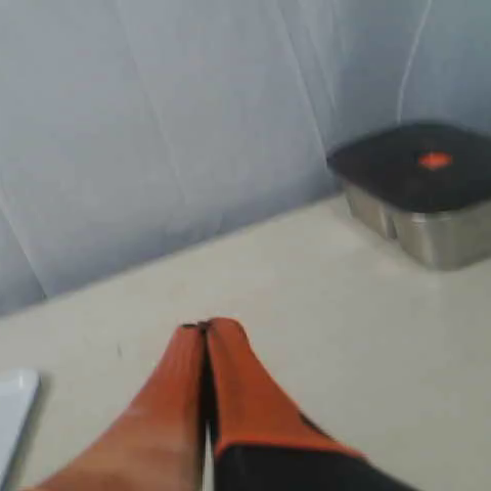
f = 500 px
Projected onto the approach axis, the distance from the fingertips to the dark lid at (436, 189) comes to 370 mm.
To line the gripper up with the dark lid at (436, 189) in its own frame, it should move 228 mm to the right and 67 mm down.
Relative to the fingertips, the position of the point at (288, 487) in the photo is lower.
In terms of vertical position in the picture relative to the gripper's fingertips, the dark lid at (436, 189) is further up.
